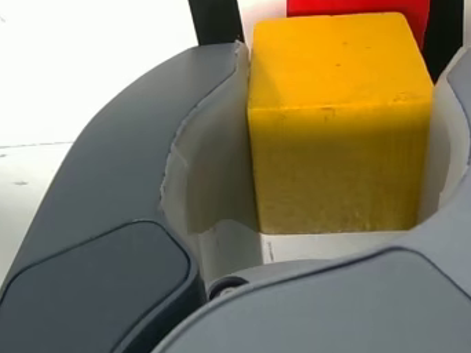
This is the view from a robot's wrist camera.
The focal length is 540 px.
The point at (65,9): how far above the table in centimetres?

0.0 cm

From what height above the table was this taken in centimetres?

18.6 cm

